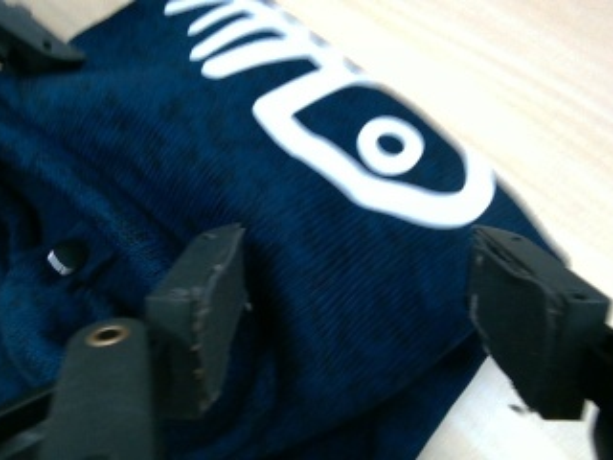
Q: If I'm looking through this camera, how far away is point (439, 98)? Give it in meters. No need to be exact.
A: 0.21m
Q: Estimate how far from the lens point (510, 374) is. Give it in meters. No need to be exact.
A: 0.08m
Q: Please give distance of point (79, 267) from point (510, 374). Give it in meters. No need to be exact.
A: 0.12m
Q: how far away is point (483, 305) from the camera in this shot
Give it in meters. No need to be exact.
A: 0.09m
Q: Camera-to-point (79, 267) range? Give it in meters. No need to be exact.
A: 0.13m
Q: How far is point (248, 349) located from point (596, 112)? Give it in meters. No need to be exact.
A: 0.22m
